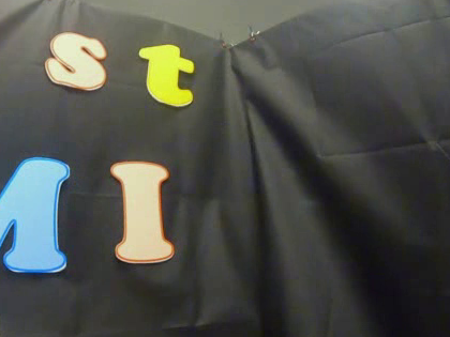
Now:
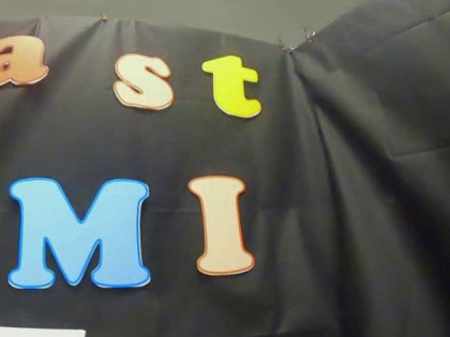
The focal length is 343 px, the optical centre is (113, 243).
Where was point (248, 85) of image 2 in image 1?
[182, 74]
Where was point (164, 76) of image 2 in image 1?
[99, 58]
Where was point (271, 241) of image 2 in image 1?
[192, 231]
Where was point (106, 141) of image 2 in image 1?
[30, 118]
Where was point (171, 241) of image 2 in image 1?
[89, 226]
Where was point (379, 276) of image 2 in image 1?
[302, 270]
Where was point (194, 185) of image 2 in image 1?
[117, 170]
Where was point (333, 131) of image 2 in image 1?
[264, 127]
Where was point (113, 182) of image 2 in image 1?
[32, 161]
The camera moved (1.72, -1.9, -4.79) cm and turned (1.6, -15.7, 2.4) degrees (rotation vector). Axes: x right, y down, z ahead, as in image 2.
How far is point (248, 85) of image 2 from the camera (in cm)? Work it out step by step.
In image 1: (182, 74)
Lens distortion: too large to triangulate
Depth ≈ 92.0 cm
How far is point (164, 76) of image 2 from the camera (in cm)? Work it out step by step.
In image 1: (99, 58)
Lens distortion: too large to triangulate
Depth ≈ 89.1 cm
